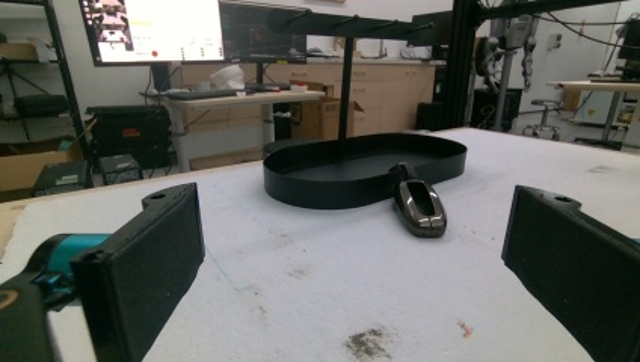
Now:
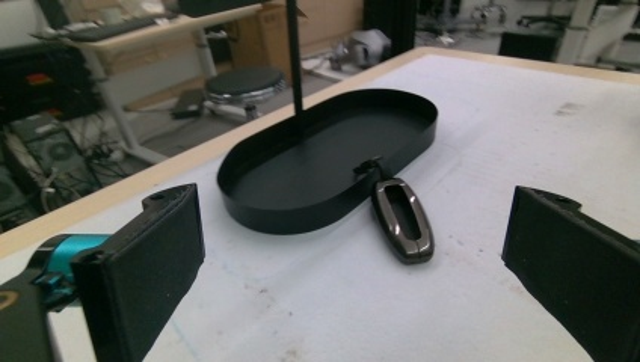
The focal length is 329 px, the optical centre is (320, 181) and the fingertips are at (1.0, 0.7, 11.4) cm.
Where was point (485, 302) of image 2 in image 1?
[490, 268]
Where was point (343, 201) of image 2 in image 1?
[369, 193]
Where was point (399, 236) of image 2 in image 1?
[414, 212]
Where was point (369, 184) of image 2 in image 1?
[393, 183]
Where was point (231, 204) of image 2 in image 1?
[271, 176]
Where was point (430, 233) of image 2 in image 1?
[444, 215]
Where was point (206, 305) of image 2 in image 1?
[232, 237]
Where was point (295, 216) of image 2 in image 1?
[323, 191]
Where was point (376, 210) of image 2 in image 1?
[397, 201]
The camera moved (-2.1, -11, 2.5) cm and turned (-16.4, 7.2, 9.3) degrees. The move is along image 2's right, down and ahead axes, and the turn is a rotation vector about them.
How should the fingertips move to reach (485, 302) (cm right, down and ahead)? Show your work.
Match in image 1: (490, 268)
Lens distortion: small
Corrected for the turn = (490, 268) rotated by (16.4, -7.2, -9.3) degrees = (441, 147)
Shift in y = 147 - 302 = -155 px
Pixels from centre = 147 - 181 = -34 px
Depth = (focal length * move down - pixels from centre * move ahead) / shift = (329 * (-11) - (-34) * 2.5) / (-155) = (-3619 - (-85)) / (-155) = -3534 / (-155) = 22.8 cm
Right of the camera: about 11.6 cm
Down from the camera: about 8.5 cm
Offset = (right, down, depth) - fingertips = (11.6, 8.5, 22.8) - (1.0, 0.7, 11.4) = (10.6, 7.8, 11.4) cm
If I closed now, would that point be between the fingertips? no
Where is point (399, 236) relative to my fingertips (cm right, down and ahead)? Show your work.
Match in image 1: (414, 212)
Lens distortion: small
Corrected for the turn = (414, 212) rotated by (16.4, -7.2, -9.3) degrees = (368, 105)
Shift in y = 105 - 236 = -131 px
Pixels from centre = 105 - 181 = -76 px
Depth = (focal length * move down - pixels from centre * move ahead) / shift = (329 * (-11) - (-76) * 2.5) / (-131) = (-3619 - (-190)) / (-131) = -3429 / (-131) = 26.2 cm
Right of the camera = (x - centre x) * depth / focal length = (399 - 320) * 26.2 / 329 = 6.3 cm
Down from the camera = (y - centre y) * depth / focal length = (236 - 181) * 26.2 / 329 = 4.4 cm
Offset = (right, down, depth) - fingertips = (6.3, 4.4, 26.2) - (1.0, 0.7, 11.4) = (5.3, 3.7, 14.8) cm
If I closed now, would that point be between the fingertips? no
